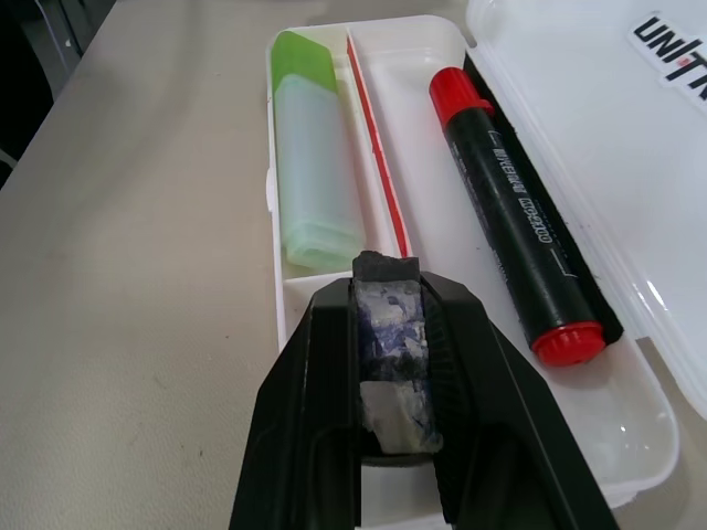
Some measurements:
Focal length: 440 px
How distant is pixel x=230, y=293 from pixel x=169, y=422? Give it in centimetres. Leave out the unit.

4.3

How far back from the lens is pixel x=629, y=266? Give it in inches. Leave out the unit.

4.7

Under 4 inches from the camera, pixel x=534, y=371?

Yep.

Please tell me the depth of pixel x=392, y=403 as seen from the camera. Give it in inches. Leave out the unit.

2.7

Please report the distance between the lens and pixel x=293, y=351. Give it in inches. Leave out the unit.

2.7

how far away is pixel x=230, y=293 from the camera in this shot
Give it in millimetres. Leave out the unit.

142

